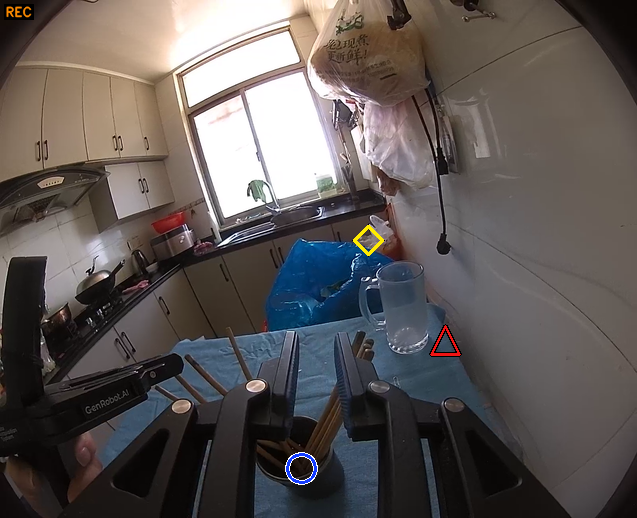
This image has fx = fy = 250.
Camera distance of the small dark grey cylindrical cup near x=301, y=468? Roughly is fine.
It's 0.2 m away.
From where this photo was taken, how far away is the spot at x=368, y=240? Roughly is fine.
1.2 m or so.
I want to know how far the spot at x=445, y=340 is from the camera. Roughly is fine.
The depth is 0.4 m.
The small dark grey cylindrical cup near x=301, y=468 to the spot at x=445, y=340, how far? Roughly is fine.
Approximately 0.3 m.
